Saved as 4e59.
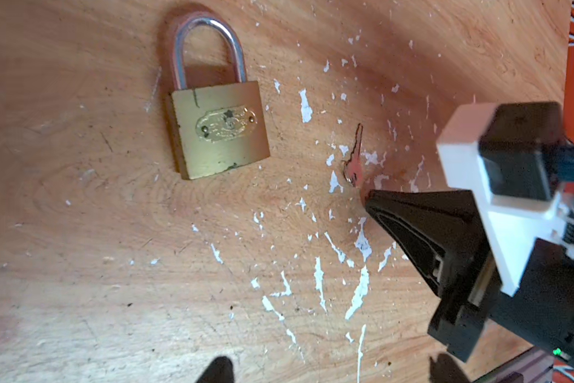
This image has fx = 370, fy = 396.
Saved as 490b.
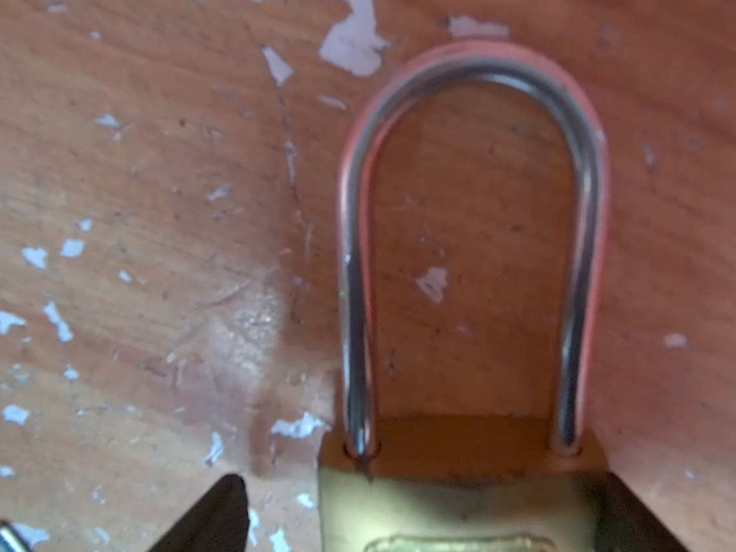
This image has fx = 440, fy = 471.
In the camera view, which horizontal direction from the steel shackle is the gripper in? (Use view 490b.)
left
